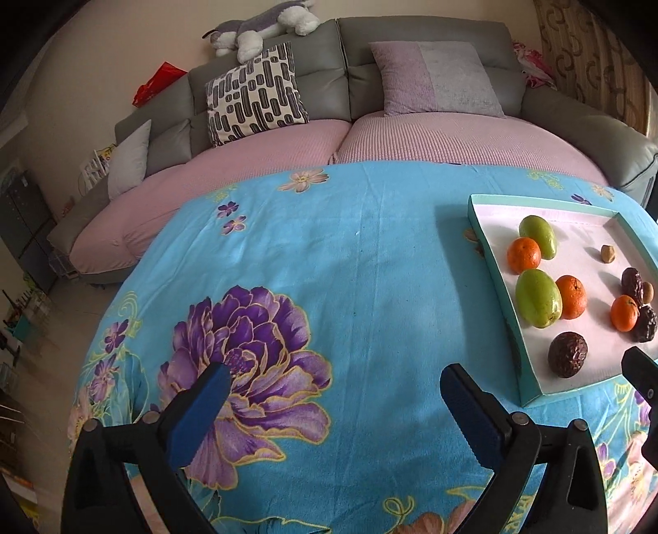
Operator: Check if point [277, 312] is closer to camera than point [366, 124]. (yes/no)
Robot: yes
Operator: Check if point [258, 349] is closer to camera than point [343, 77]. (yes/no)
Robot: yes
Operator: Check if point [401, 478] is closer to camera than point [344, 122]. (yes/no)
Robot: yes
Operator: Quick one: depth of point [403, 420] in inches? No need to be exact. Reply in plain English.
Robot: Seen from the camera, point [403, 420] lies at a depth of 6 inches.
